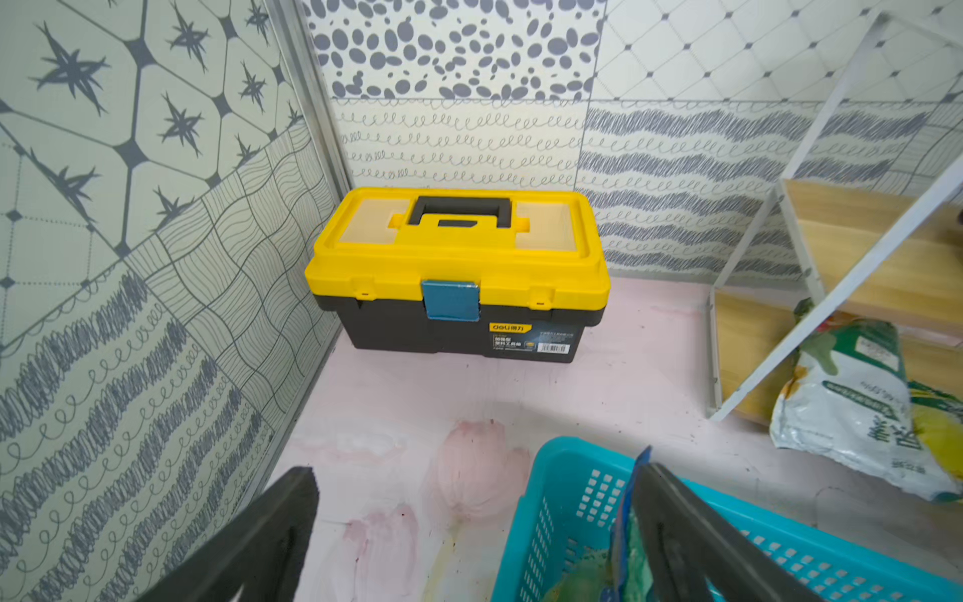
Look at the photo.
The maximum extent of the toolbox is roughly 350 mm.
